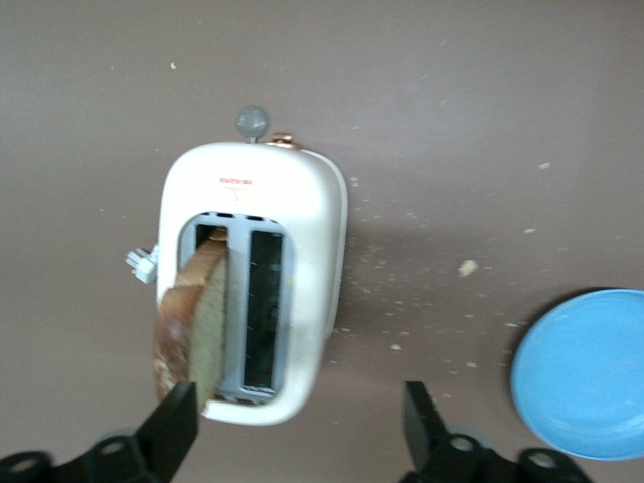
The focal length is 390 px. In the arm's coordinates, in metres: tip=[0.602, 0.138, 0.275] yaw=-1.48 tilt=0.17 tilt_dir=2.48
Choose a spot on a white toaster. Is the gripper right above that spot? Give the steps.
White toaster: pixel (302, 211)
Spot straight below the gripper: (333, 285)
Gap right in the image ≈ -0.020 m
Gap up in the image ≈ 0.061 m
Image right, in the arm's axes = (cos(yaw), sin(yaw)) = (cos(-1.48), sin(-1.48)) = (0.091, -0.996)
Image up, in the arm's axes = (-sin(yaw), cos(yaw)) = (0.996, 0.091)
Move = gap right × image right + gap up × image up = -0.020 × (0.091, -0.996) + 0.061 × (0.996, 0.091) = (0.059, 0.025) m
Target = tip + move = (0.602, 0.138) + (0.059, 0.025) = (0.661, 0.163) m
Distance to move = √(0.059² + 0.025²) = 0.064 m
Lined up (within 0.02 m)? 0.064 ≥ 0.02, so no
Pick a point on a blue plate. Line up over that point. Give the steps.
Blue plate: pixel (589, 372)
Spot straight below the gripper: (333, 285)
Gap right in the image ≈ 0.273 m
Gap up in the image ≈ -0.139 m
Image right, in the arm's axes = (cos(yaw), sin(yaw)) = (cos(-1.48), sin(-1.48)) = (0.091, -0.996)
Image up, in the arm's axes = (-sin(yaw), cos(yaw)) = (0.996, 0.091)
Move = gap right × image right + gap up × image up = 0.273 × (0.091, -0.996) + (-0.139) × (0.996, 0.091) = (-0.114, -0.285) m
Target = tip + move = (0.602, 0.138) + (-0.114, -0.285) = (0.488, -0.147) m
Distance to move = √((-0.114)² + (-0.285)²) = 0.307 m
Lined up to begin with (within 0.02 m)? 0.307 ≥ 0.02, so no
